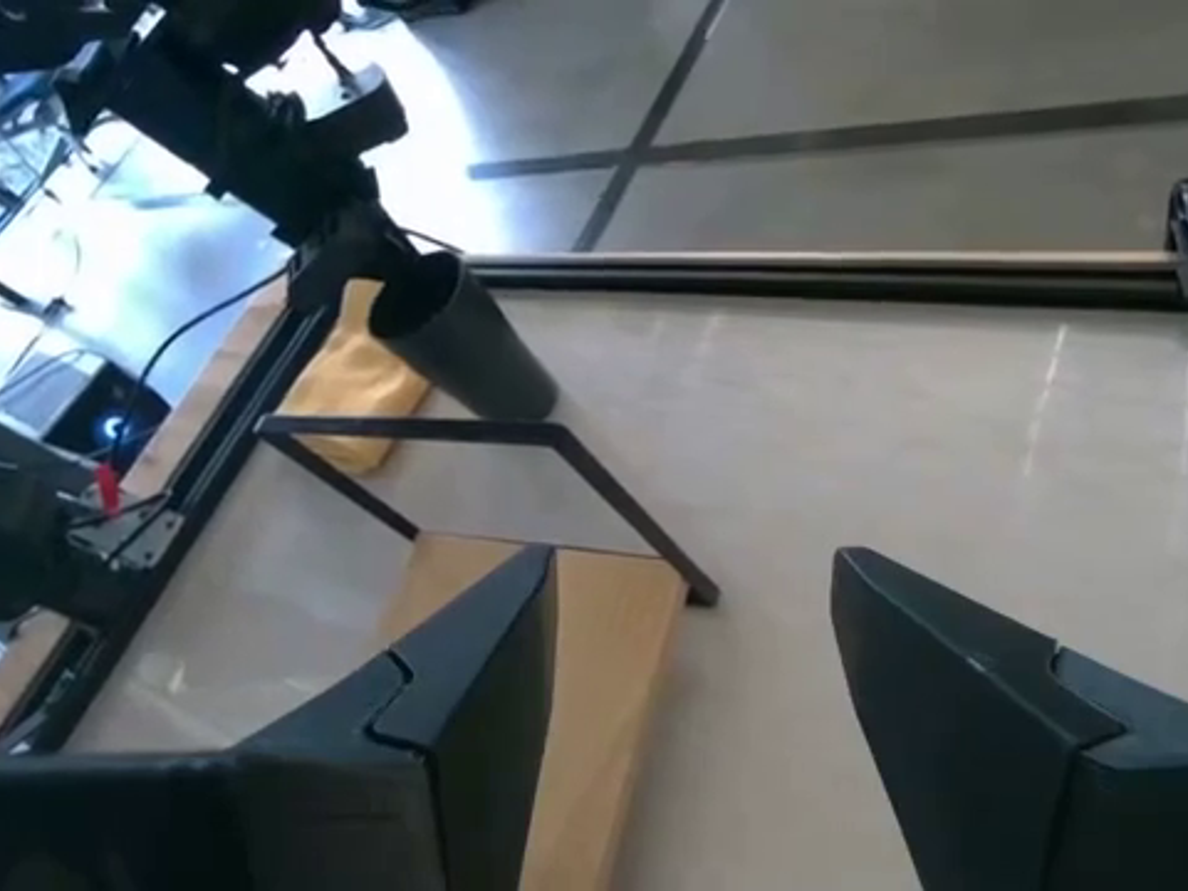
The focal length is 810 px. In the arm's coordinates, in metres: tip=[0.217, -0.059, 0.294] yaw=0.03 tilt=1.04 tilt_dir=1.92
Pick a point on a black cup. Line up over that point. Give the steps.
Black cup: at (436, 320)
Going straight down, the gripper lands at: (1011, 860)
Gap right in the image ≈ -0.247 m
Gap up in the image ≈ 0.298 m
Image right, in the arm's axes = (cos(yaw), sin(yaw)) = (cos(0.03), sin(0.03)) = (1.000, 0.030)
Image up, in the arm's axes = (-sin(yaw), cos(yaw)) = (-0.030, 1.000)
Move = gap right · image right + gap up · image up = -0.247 · (1.000, 0.030) + 0.298 · (-0.030, 1.000) = (-0.256, 0.291) m
New position = tip + move = (0.217, -0.059) + (-0.256, 0.291) = (-0.039, 0.232) m
Length of the move = √((-0.256)² + 0.291²) = 0.388 m
Lined up before the move (within 0.02 m)? 0.388 ≥ 0.02, so no
